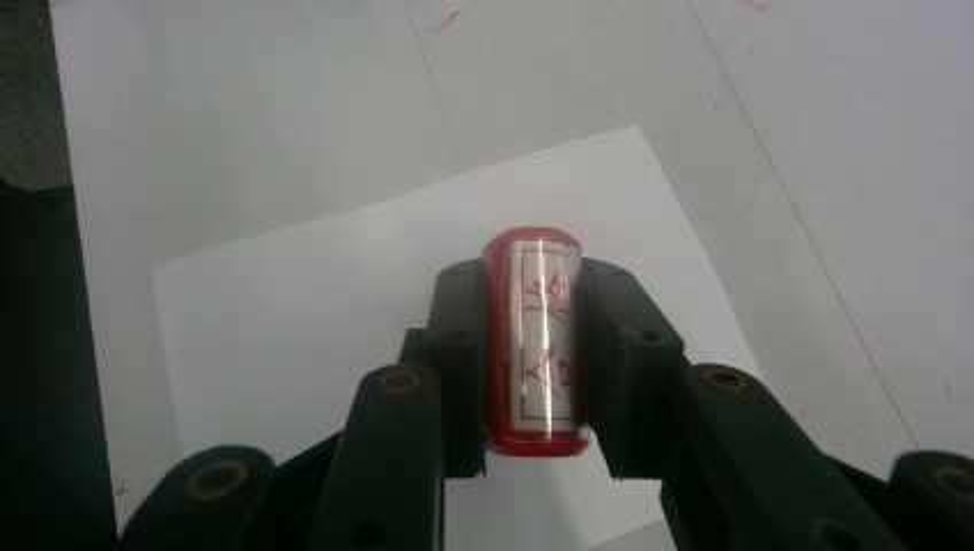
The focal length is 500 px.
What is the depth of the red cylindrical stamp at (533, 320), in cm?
9.0
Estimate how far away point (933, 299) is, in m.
0.144
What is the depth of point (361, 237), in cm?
13.9
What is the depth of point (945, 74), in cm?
16.6
